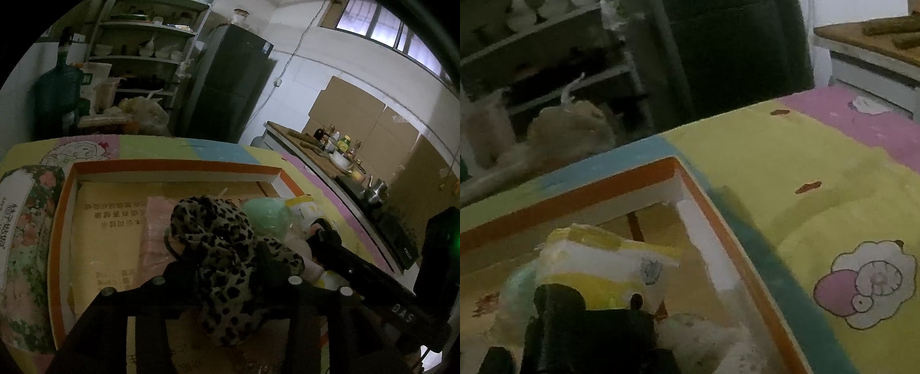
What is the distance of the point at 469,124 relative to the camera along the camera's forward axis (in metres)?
1.172

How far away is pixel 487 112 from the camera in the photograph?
47.76 inches

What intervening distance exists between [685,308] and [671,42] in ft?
5.635

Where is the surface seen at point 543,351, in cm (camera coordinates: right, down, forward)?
(-4.0, 4.6, 9.6)

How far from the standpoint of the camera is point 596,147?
1.000 meters

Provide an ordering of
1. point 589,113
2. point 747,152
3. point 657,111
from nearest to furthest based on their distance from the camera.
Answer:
point 747,152 → point 589,113 → point 657,111

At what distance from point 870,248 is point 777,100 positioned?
0.785ft

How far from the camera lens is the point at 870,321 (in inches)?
6.06

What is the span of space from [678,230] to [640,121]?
1784 mm

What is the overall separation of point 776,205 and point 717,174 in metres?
0.063

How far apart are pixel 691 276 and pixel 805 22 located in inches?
77.93

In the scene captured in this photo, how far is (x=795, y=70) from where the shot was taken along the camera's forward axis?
1951 millimetres

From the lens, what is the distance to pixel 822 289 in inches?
6.90

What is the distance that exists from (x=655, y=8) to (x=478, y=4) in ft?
2.965

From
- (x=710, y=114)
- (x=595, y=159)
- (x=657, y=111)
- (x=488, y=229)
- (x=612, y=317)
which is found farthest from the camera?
(x=657, y=111)

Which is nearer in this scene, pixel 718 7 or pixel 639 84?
pixel 718 7

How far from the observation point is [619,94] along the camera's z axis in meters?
1.915

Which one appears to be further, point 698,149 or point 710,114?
point 710,114

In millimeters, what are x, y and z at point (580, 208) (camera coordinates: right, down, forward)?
(-71, 14, 246)

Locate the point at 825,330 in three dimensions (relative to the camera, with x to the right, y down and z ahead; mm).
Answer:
(63, 58, 155)

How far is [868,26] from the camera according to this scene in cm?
90.1

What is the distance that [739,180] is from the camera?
276 millimetres

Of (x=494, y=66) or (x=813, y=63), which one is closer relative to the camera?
(x=494, y=66)
